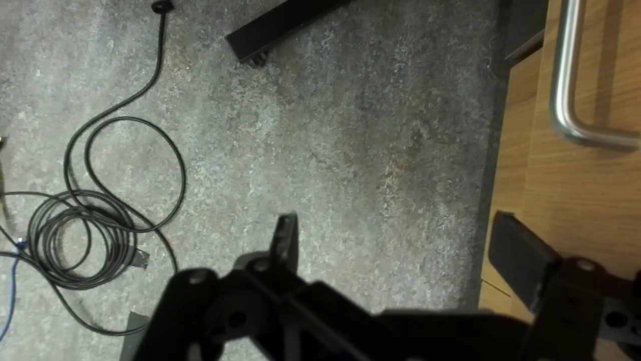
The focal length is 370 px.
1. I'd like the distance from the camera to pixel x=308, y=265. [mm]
893 mm.
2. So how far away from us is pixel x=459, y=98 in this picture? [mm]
893 mm.
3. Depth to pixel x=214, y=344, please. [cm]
11.2 cm.
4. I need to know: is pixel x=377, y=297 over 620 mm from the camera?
Yes.
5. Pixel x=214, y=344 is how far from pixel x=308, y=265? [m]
0.797 m.
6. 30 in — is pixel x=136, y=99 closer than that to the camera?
No.
